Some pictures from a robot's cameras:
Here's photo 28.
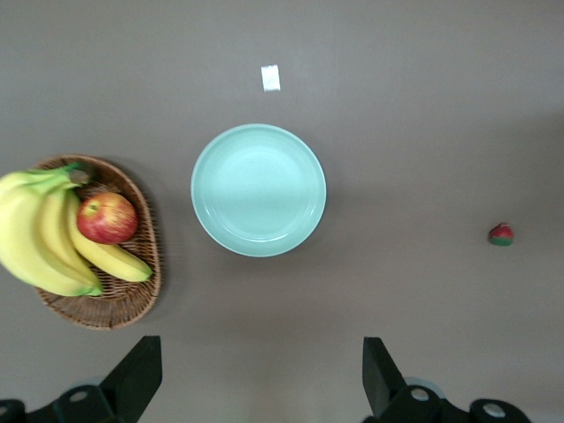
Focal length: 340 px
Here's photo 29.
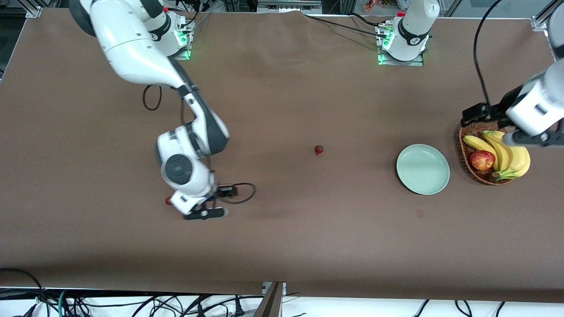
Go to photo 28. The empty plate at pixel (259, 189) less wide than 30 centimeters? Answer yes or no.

yes

